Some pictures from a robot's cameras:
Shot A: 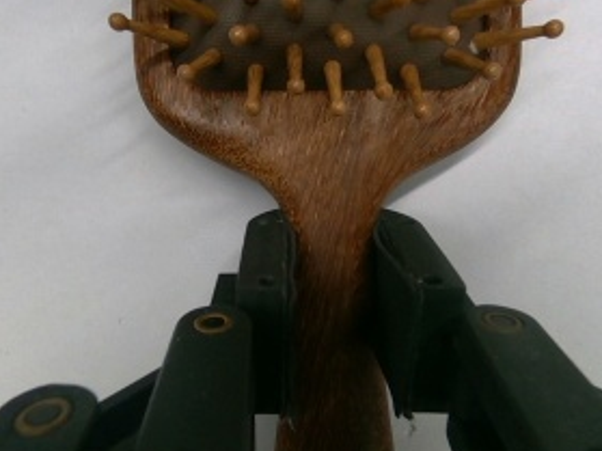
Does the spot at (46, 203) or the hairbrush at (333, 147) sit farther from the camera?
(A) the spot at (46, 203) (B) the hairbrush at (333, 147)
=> (A) the spot at (46, 203)
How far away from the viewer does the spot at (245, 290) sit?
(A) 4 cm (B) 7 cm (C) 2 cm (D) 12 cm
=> (B) 7 cm
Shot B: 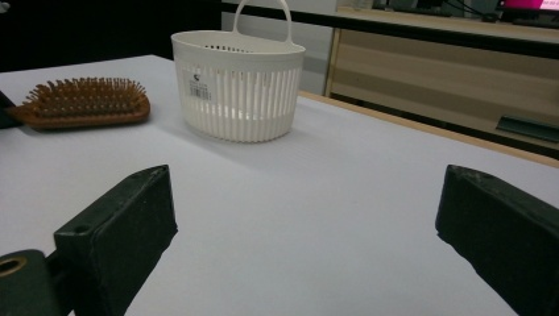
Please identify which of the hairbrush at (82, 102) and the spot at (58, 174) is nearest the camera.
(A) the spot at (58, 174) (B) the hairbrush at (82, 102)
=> (A) the spot at (58, 174)
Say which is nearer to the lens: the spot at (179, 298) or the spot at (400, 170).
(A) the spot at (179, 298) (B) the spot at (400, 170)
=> (A) the spot at (179, 298)
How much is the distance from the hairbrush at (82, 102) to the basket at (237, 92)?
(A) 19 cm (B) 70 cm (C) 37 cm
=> (A) 19 cm
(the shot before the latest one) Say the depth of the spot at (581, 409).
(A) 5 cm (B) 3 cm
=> (A) 5 cm
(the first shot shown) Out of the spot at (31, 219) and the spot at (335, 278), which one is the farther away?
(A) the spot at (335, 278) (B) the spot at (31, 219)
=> (B) the spot at (31, 219)
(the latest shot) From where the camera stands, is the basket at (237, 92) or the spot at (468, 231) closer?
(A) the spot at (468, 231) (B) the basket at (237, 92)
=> (A) the spot at (468, 231)
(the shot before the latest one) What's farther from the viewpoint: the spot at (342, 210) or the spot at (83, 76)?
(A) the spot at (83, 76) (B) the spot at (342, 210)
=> (A) the spot at (83, 76)
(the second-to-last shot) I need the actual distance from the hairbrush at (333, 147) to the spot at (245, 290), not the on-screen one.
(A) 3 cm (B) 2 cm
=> (A) 3 cm
